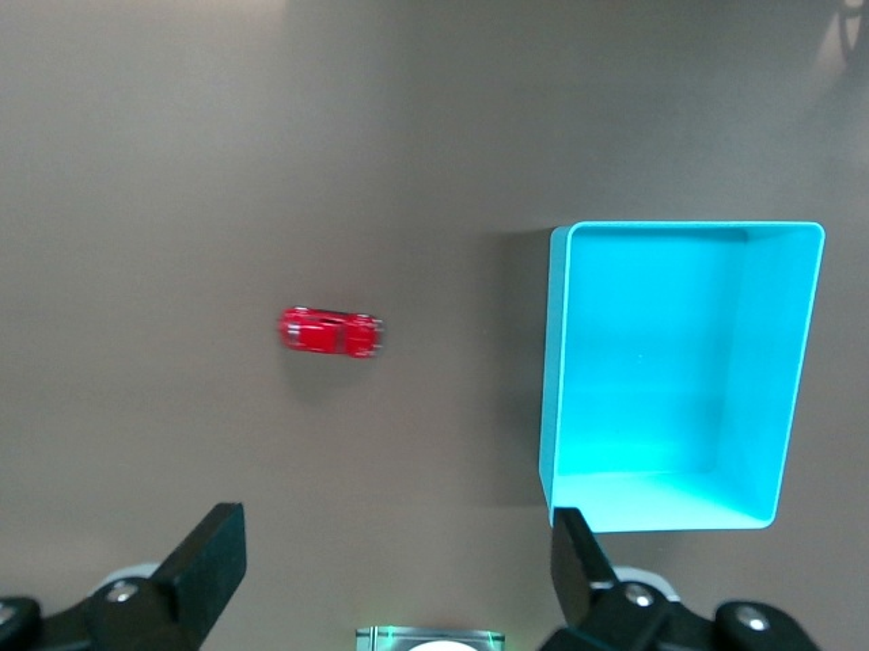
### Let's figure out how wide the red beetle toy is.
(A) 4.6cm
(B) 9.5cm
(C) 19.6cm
(A)

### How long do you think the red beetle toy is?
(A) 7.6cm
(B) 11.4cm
(B)

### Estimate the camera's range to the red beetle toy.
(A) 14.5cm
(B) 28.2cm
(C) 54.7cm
(C)

